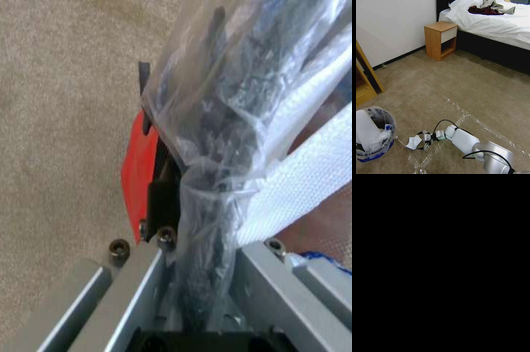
- Depth comparison between pixel column 87, row 220 and pixel column 127, row 61: which is farther? Answer in a sentence.
- Pixel column 127, row 61 lies farther out.
- what depth is pixel column 92, row 126 at
No need to be exact. Answer in a sentence.
- The camera is 0.41 m from pixel column 92, row 126.
- How far is pixel column 101, row 182 away from pixel column 87, row 220? No need to be exact. Answer in a sentence.
- It comes to 0.05 m.
- Calculate the distance from pixel column 73, row 248 to pixel column 127, row 61. No need to be exact. Tell me briefly.
- Best guess: 0.28 m.
- Estimate the distance that separates pixel column 88, row 214 and pixel column 92, row 126. No need to be exact. Answer in a sentence.
- It comes to 0.12 m.
- Let me know the depth of pixel column 73, row 248. No need to be exact. Answer in a sentence.
- It's roughly 0.38 m from the lens.
